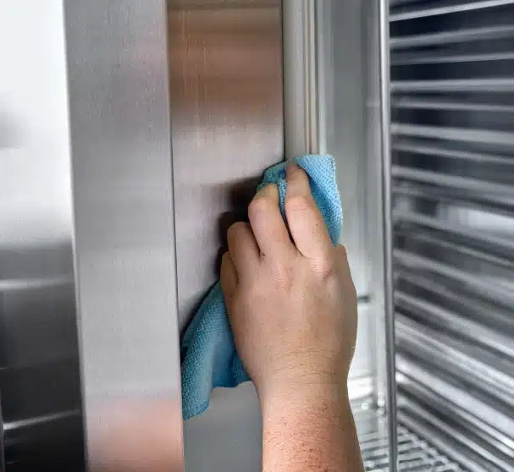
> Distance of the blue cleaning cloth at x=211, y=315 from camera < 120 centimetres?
Yes.
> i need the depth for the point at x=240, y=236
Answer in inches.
31 inches.
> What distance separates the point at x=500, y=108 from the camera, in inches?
30 inches.
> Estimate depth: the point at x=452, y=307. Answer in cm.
84 centimetres.
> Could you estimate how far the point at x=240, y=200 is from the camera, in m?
0.80 metres.
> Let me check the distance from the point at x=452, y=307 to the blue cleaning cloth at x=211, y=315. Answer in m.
0.19 metres.
